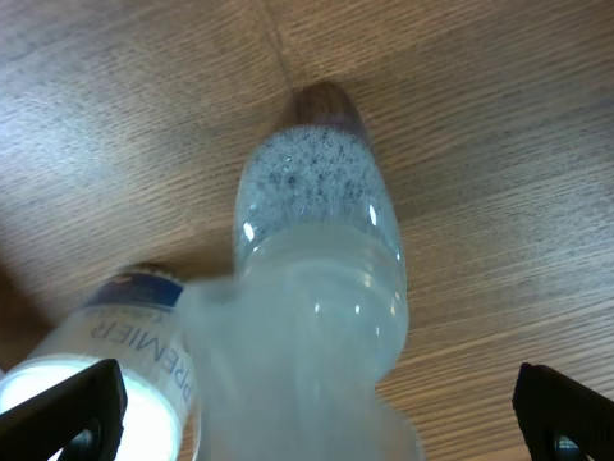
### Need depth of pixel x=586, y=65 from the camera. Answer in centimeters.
Roughly 18.1 cm from the viewpoint.

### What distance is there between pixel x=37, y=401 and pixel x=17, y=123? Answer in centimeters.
Close to 18.4 cm.

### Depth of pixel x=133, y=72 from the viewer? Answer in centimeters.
Depth: 19.4 cm.

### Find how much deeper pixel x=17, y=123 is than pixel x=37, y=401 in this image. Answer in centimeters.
Looks like 13.5 cm.

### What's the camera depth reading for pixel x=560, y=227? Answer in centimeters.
Its depth is about 21.4 cm.

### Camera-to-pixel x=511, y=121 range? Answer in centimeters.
Maybe 19.3 cm.

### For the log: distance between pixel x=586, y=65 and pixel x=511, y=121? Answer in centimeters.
Best guess: 3.9 cm.

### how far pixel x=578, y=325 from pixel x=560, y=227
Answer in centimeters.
~7.1 cm

